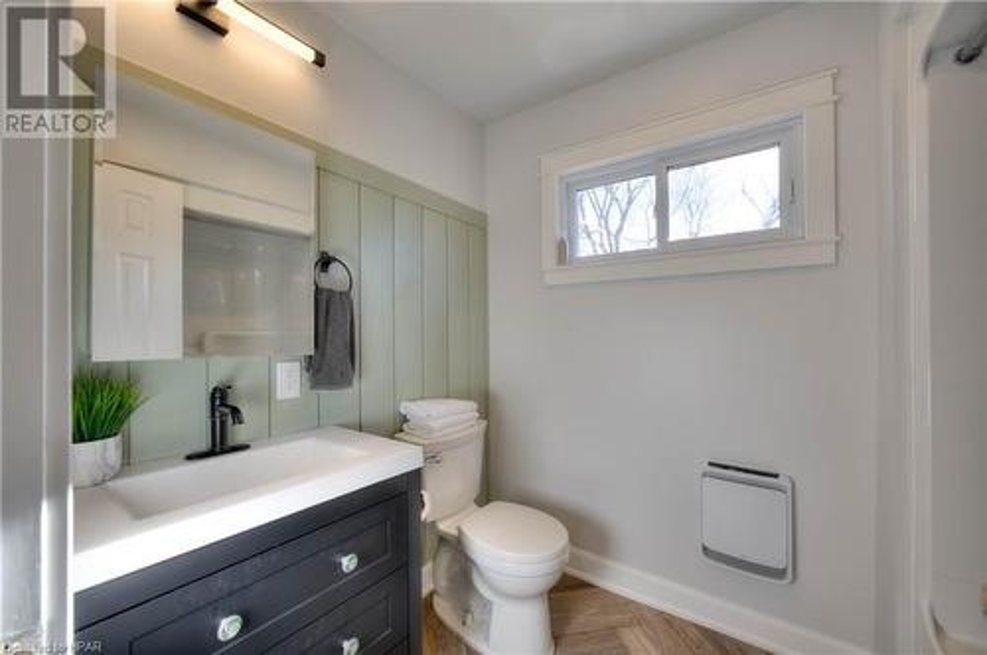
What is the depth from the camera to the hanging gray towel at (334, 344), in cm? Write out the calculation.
Edges: (331, 288), (331, 390)
True size across the view ≈ 36.4 cm
Size in the image = 390 − 288 = 102 px
Focal length ≈ 420 px
Depth = focal length × true size ÷ size in the image = 420 × 36.4 ÷ 102 = 149.9 cm
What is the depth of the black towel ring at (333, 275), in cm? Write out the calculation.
Edges: (328, 252), (328, 288)
True size across the view ≈ 13.0 cm
Size in the image = 288 − 252 = 36 px
Depth = focal length × true size ÷ size in the image = 420 × 13.0 ÷ 36 = 151.7 cm
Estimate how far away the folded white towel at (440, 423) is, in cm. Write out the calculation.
Edges: (402, 428), (479, 418)
True size across the view ≈ 31.5 cm
Size in the image = √((479 − 402)² + (428 − 418)²) = 78 px
Depth = focal length × true size ÷ size in the image = 420 × 31.5 ÷ 78 = 169.6 cm
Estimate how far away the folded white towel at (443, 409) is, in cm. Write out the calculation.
Edges: (399, 409), (477, 405)
True size across the view ≈ 32.5 cm
Size in the image = √((477 − 399)² + (409 − 405)²) = 78 px
Depth = focal length × true size ÷ size in the image = 420 × 32.5 ÷ 78 = 175.0 cm
